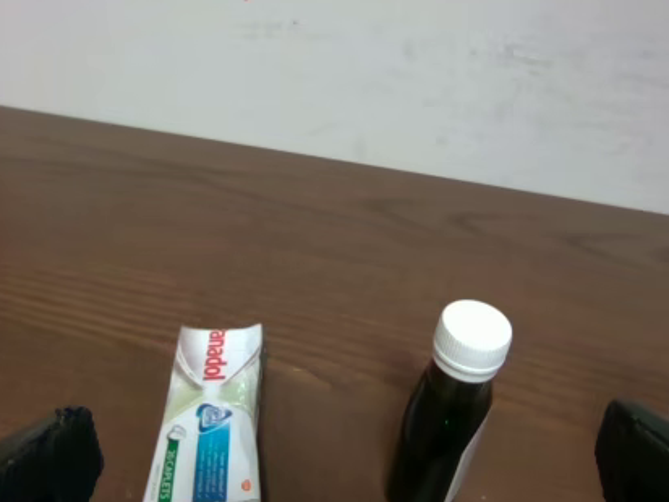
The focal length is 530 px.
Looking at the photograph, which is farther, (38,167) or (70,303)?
(38,167)

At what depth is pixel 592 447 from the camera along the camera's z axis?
311mm

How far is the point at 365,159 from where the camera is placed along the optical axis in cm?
63.4

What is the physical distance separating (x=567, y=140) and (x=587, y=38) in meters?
0.11

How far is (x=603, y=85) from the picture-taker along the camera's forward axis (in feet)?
1.79

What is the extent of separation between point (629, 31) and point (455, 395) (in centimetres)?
47.5

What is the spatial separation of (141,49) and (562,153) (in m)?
0.50

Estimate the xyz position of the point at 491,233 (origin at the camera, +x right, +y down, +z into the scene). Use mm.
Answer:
(156, -17, 524)

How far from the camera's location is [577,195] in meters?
0.61

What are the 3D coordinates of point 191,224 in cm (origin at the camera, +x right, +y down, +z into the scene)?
(-13.0, -2.4, 48.0)

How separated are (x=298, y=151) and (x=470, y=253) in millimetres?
263

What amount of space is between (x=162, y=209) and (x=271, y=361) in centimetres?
22.5

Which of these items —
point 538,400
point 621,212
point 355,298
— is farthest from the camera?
point 621,212

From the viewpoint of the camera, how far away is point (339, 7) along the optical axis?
0.56 metres

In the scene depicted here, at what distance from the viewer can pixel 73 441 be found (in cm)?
8.8

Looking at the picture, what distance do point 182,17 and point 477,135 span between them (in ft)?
1.19

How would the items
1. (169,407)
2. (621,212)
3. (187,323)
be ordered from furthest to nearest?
(621,212), (187,323), (169,407)

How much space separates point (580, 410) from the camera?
0.34 m

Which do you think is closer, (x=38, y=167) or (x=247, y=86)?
(x=38, y=167)

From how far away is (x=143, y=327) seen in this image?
359 millimetres

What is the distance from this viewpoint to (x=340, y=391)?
0.33 meters

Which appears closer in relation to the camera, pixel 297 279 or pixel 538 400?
pixel 538 400

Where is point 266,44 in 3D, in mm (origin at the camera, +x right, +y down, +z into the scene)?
(-77, -233, 591)
